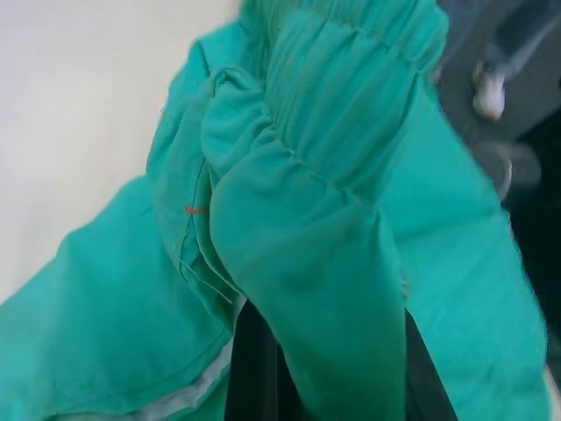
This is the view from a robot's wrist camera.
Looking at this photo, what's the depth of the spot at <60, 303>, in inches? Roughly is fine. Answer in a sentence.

In camera coordinates, the spot at <60, 303> has a depth of 6in.

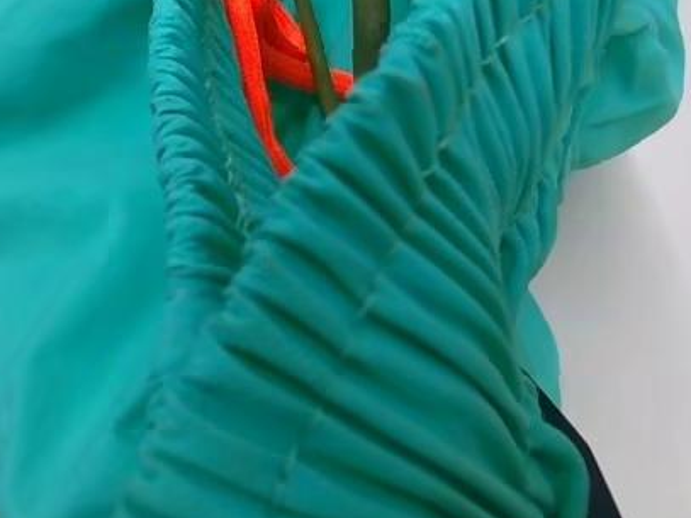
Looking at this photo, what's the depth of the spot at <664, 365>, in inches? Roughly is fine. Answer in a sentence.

In camera coordinates, the spot at <664, 365> has a depth of 8in.

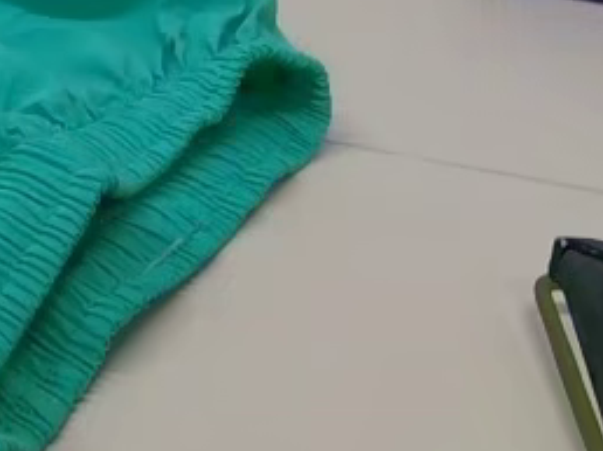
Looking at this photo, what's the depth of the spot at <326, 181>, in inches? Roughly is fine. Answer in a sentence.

In camera coordinates, the spot at <326, 181> has a depth of 10in.

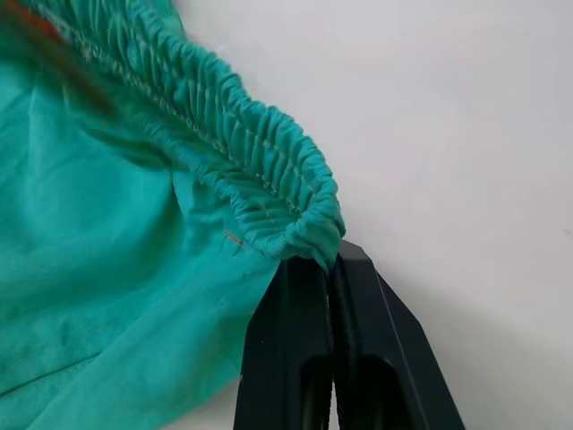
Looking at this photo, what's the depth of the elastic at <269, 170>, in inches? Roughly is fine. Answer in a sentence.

In camera coordinates, the elastic at <269, 170> has a depth of 4in.

